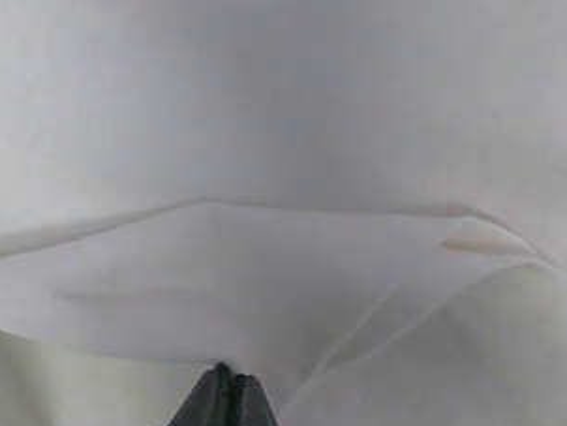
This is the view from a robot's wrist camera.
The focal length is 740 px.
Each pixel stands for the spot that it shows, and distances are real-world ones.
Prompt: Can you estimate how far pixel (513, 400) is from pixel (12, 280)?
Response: 11.5 cm

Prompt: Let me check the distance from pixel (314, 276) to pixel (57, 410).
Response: 6.5 cm

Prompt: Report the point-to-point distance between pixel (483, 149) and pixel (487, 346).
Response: 4.6 cm

